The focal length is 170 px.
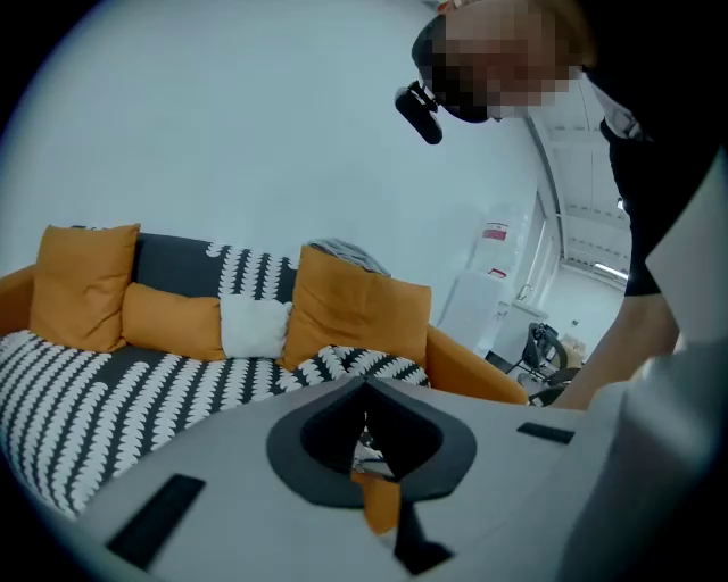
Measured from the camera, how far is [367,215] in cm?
64.1

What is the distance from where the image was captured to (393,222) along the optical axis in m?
0.696

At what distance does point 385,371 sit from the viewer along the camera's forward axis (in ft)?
1.453

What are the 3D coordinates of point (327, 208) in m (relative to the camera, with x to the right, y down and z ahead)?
(-0.126, -0.297, 0.569)

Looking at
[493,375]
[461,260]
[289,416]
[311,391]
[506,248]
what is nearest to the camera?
[289,416]

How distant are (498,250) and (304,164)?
1.047m

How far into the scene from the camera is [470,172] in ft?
2.587

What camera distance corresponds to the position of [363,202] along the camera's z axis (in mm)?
617

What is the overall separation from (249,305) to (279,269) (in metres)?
0.146

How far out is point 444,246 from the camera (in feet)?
2.861

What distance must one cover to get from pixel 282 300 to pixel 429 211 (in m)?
0.753

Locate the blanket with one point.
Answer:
[114,388]

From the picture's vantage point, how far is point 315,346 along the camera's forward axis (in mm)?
443

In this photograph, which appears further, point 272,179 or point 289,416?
point 272,179

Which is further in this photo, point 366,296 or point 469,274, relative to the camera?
point 469,274

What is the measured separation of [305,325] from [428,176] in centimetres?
82.4

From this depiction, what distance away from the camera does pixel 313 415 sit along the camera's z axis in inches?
2.47

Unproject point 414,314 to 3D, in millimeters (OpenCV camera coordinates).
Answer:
(183, 79, 588)
